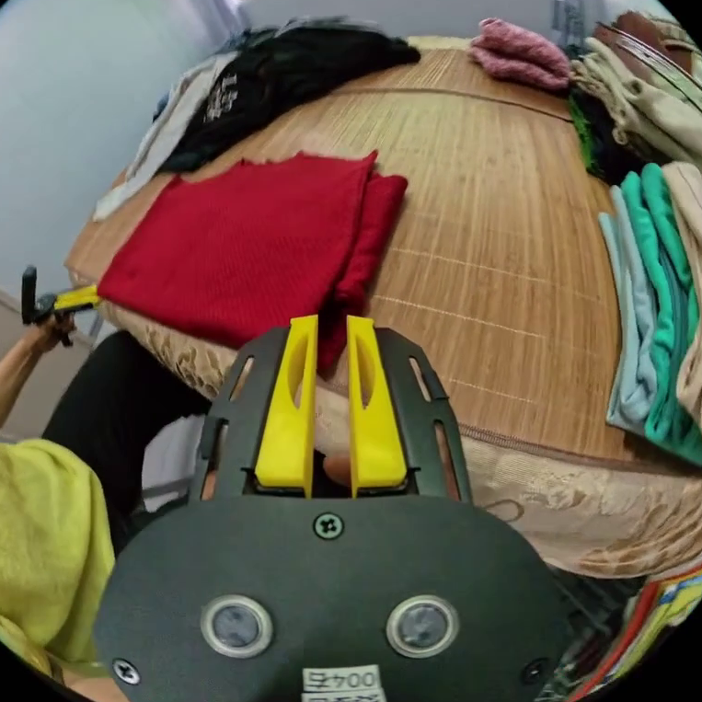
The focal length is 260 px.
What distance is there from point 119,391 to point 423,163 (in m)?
0.71

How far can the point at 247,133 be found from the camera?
1.791ft

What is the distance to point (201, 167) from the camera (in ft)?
1.83

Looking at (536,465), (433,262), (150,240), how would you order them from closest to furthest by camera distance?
(536,465) → (433,262) → (150,240)

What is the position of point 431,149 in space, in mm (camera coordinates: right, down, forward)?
(154, -356, 363)

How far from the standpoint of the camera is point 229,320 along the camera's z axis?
0.29m

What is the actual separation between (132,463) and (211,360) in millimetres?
337

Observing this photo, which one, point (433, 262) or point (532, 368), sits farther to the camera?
point (433, 262)

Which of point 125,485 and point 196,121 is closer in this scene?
point 125,485

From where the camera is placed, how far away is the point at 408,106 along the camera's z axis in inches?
16.76

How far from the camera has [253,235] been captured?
0.33 m

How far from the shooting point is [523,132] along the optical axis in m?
0.34

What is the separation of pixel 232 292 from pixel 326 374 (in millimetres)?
164

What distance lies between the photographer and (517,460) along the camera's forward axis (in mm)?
210

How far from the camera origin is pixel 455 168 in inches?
13.29

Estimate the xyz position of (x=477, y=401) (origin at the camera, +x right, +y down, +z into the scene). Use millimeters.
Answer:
(125, 51, 237)

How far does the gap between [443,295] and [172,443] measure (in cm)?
134.8

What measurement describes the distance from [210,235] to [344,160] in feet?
0.90

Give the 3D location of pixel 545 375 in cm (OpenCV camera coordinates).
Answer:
(20.3, 2.9, 22.7)

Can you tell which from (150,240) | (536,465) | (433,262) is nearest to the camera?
(536,465)

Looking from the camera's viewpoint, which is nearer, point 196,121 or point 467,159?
point 467,159

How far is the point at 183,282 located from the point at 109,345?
28.1 cm

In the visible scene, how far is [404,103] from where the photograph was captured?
0.43 meters
